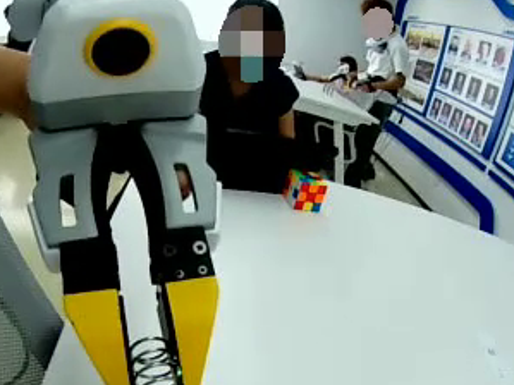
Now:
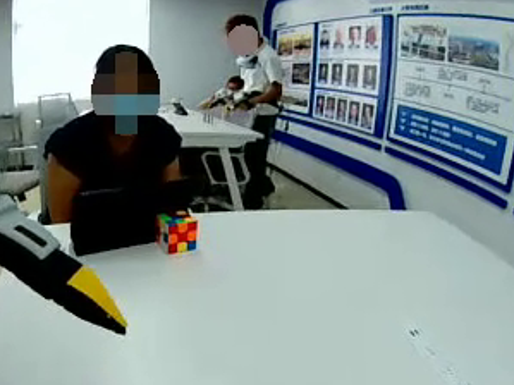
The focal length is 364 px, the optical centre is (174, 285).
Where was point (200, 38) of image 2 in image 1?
[332, 9]
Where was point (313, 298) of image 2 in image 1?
[416, 290]
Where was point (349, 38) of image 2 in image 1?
[478, 52]
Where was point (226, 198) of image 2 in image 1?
[330, 172]
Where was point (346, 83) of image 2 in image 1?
[466, 95]
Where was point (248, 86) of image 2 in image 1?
[372, 70]
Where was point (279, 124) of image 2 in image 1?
[394, 115]
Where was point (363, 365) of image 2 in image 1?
[447, 364]
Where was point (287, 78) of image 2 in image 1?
[410, 72]
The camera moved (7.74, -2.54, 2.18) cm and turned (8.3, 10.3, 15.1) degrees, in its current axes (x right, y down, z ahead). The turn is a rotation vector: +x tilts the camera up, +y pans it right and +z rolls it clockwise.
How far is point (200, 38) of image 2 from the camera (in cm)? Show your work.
Match in image 1: (332, 9)
Lens distortion: too large to triangulate
Depth ≈ 382.8 cm
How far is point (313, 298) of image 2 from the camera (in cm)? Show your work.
Match in image 1: (416, 290)
Lens distortion: too large to triangulate
Depth ≈ 51.6 cm
